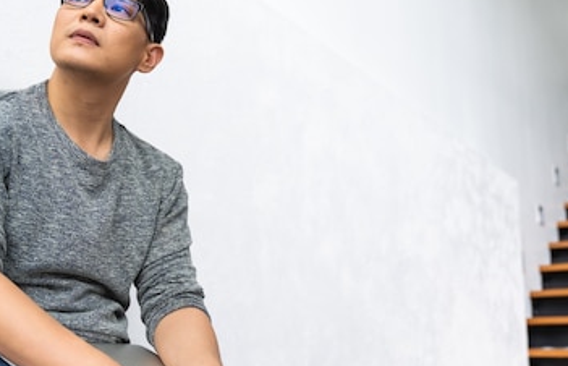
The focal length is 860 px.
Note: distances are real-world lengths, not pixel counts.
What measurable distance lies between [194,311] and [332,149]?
1.41 m

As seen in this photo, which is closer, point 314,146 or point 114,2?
point 114,2

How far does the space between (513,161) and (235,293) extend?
288 centimetres

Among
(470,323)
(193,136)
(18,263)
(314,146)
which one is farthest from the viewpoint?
(470,323)

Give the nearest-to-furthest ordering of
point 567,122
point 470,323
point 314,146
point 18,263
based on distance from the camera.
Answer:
point 18,263 < point 314,146 < point 470,323 < point 567,122

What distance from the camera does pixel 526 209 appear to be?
4.83 m

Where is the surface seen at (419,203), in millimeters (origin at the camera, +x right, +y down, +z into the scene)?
(492, 73, 3148)

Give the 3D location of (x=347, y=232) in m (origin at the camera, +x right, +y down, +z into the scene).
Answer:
(0.19, 0.15, 2.65)

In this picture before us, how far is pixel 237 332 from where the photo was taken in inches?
80.6

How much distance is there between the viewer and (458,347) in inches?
133

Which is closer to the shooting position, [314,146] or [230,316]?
[230,316]

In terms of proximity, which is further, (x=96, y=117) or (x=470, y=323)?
(x=470, y=323)

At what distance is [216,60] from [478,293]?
1.97m

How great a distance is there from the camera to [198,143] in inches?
79.4

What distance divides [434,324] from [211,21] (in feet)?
5.23

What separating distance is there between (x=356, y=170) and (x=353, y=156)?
0.05 metres

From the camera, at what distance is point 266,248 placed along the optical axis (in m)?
2.21

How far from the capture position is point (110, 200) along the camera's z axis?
120cm

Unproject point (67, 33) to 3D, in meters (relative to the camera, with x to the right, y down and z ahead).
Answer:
(-0.30, -0.21, 1.18)

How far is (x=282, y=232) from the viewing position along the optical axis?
2.30m

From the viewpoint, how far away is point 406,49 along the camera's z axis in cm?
331

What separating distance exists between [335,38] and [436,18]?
1041 mm

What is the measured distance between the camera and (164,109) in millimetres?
1923
